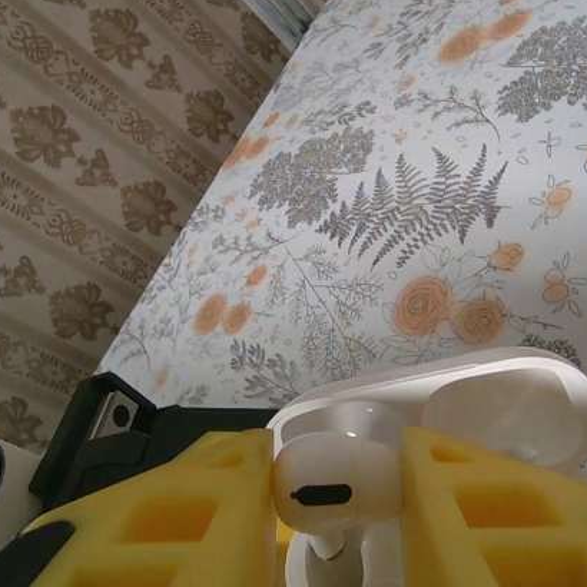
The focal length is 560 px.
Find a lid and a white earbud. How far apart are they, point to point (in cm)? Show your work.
Lid: pixel (518, 401), depth ≈ 9.3 cm
White earbud: pixel (337, 480), depth ≈ 7.7 cm
Offset across the image ≈ 3.1 cm
Depth offset = 9.3 − 7.7 = 1.6 cm
Distance = √(offset across the image² + depth offset²) = √(3.1² + 1.6²) = 3.5 cm
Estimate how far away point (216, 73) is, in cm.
71.6
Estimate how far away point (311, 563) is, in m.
0.09
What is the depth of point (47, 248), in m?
0.60
